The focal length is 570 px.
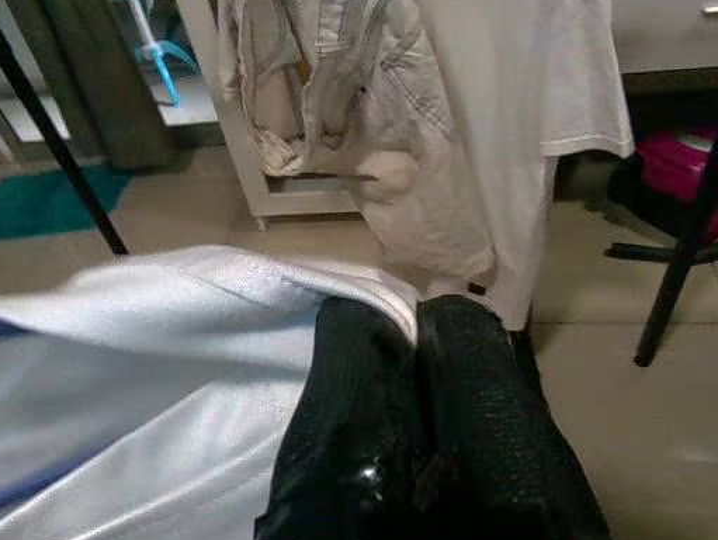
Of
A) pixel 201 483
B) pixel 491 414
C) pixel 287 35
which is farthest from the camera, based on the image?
pixel 287 35

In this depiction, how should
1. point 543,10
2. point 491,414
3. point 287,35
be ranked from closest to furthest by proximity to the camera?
point 491,414 < point 543,10 < point 287,35

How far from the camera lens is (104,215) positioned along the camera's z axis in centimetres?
84.4

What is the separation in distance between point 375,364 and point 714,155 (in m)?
0.715

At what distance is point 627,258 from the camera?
3.499 ft

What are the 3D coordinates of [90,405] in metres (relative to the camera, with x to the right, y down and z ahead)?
(-0.056, 0.028, 0.117)

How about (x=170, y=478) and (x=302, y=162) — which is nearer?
(x=170, y=478)

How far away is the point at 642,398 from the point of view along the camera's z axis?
2.871 ft

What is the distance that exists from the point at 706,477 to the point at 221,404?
2.959 feet

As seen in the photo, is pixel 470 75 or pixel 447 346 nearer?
pixel 447 346

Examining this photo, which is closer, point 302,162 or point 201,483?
point 201,483

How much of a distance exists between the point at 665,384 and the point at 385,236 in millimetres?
522

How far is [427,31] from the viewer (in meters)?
0.563

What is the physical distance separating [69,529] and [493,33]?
0.570 metres

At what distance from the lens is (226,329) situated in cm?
9.3

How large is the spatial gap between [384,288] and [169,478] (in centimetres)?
6.6

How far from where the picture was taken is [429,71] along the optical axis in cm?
53.4

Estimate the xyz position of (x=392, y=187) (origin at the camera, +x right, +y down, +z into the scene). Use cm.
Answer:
(4.0, -10.0, 68.2)

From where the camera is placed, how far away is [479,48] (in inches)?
22.83

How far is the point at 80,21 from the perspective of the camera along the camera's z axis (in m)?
1.224

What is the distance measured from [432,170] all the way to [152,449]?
1.712 ft

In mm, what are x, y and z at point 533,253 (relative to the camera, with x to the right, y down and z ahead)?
(220, -20, 712)

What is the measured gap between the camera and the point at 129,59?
4.266 feet
